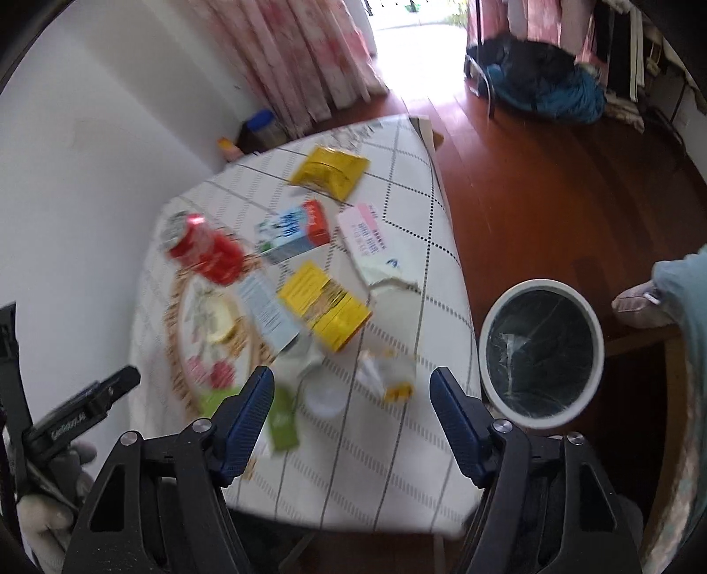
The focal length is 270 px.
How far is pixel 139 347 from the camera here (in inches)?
14.90

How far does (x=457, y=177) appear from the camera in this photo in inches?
30.60

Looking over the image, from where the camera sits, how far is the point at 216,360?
1.040ft

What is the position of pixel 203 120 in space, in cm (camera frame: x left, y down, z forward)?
(63.5, -78.1, 86.2)

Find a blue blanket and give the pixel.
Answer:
(680, 291)

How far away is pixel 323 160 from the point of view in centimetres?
31.0

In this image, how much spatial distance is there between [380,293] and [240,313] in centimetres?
17.9

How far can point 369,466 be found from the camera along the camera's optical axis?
231 mm

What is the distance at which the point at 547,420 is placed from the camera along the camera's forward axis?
12.23 inches

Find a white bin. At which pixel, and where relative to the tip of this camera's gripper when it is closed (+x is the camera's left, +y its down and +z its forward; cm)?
(541, 353), offset (-42.5, 8.0, 36.6)

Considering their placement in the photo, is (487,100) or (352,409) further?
(487,100)

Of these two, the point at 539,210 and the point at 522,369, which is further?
the point at 539,210

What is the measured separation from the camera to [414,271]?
0.908ft

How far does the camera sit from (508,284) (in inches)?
25.15

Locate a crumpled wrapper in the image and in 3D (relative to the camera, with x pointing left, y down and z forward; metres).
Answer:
[386,368], at (-0.035, 0.065, 0.256)

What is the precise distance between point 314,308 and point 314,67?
44.66 inches

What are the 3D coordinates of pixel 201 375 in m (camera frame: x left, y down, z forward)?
(0.200, 0.100, 0.318)

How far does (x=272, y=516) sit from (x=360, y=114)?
1343mm

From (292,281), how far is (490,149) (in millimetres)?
900

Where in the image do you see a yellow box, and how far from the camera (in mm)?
(324, 304), 282 mm

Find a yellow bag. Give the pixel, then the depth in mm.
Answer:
(329, 170), 305 mm

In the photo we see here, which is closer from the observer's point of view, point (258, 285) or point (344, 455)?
point (344, 455)
